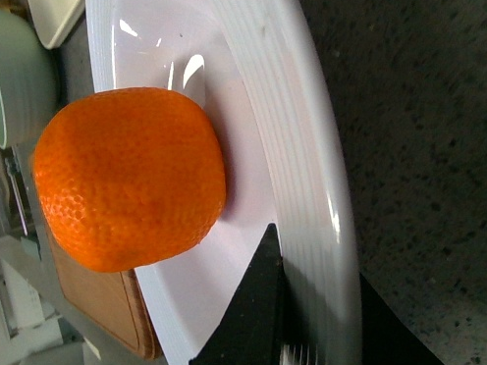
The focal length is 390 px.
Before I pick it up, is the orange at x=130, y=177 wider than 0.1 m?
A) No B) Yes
A)

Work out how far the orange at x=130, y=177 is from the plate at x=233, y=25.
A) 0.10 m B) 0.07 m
B)

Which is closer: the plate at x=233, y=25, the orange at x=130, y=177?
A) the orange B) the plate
B)

